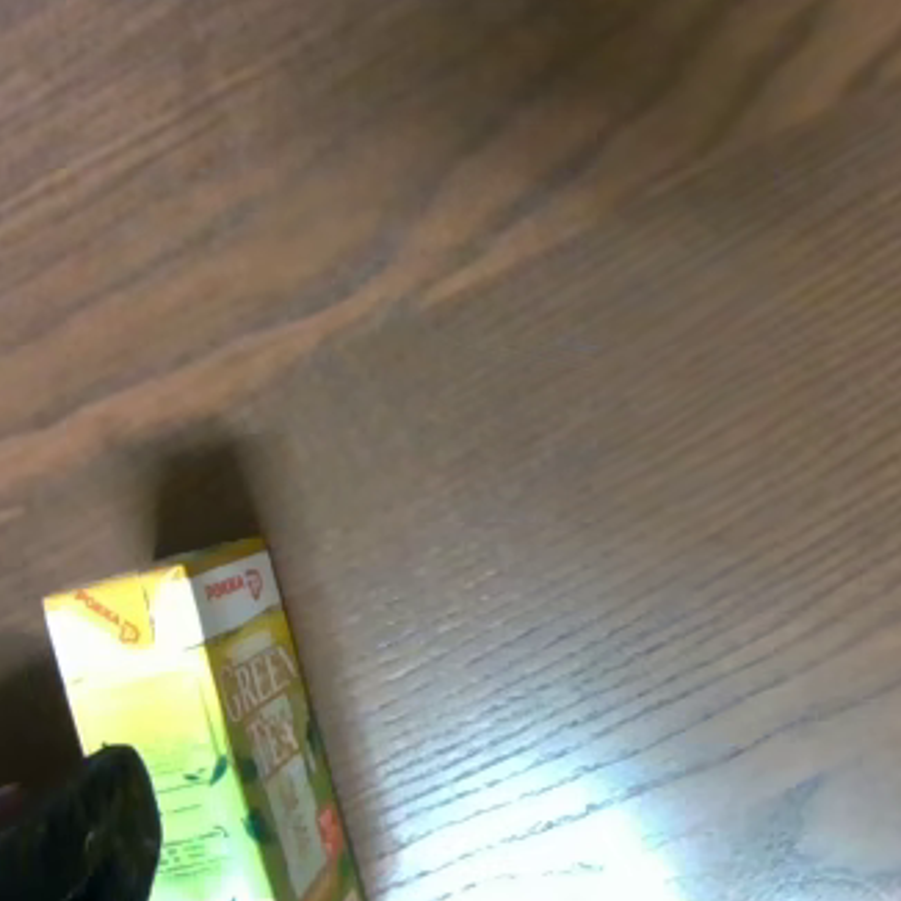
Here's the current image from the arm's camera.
Query: how far from the carton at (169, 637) are the gripper tips right now
(in mm)
Result: 163mm
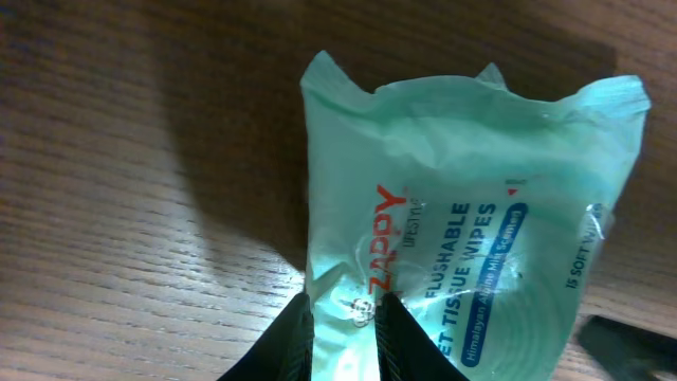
Query: how far from the wipes pack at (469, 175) are the gripper tips right now
(in mm)
Result: 51mm
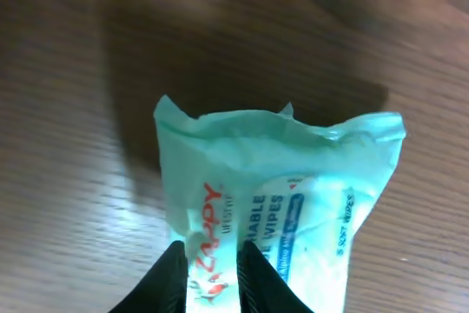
Query: how far from the wipes pack are the gripper tips right now
(in mm)
Result: 35mm
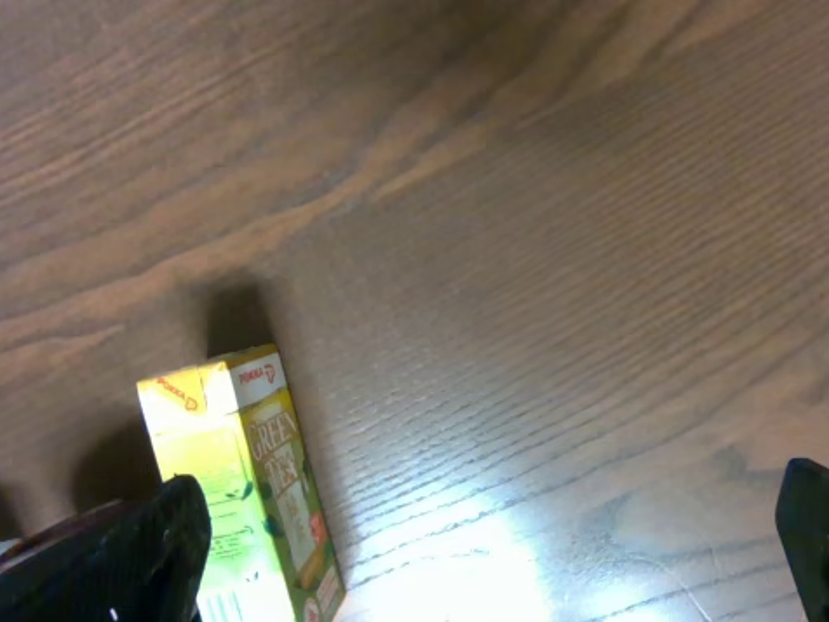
Query: how far from the juice carton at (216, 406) are the gripper tips right now
(in mm)
Result: 164mm
